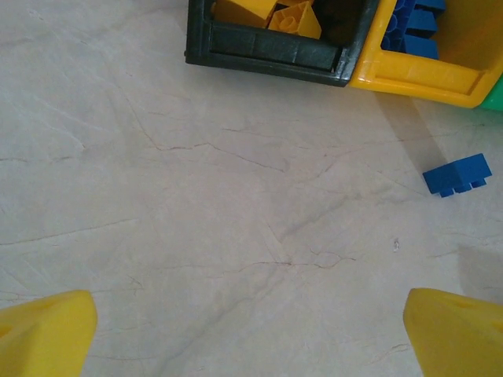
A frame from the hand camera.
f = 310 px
approach-axis distance from the gripper tips to the blue lego at (465, 174) - 144 millimetres
sideways and up-down gripper shift to the black bin at (325, 60) - right by 55 millimetres, up by 59 millimetres
forward distance from the jaw tips along the approach axis to the black bin at (325, 60) - 166 millimetres
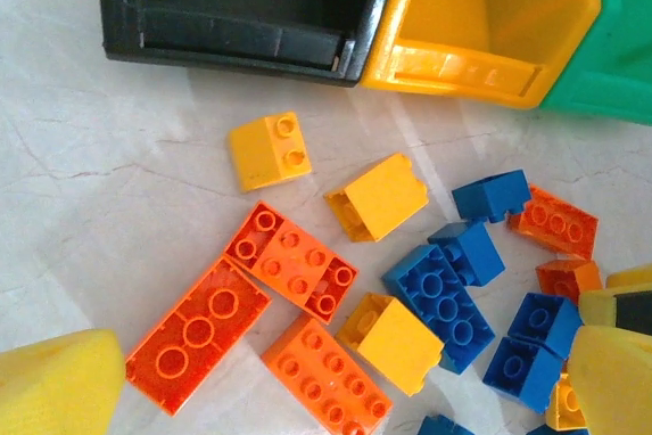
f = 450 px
approach-axis distance from the gripper tips to the small yellow brick at (269, 149) - 132 millimetres
forward distance from the jaw tips along the approach axis to the studded orange brick at (271, 246) - 113 millimetres
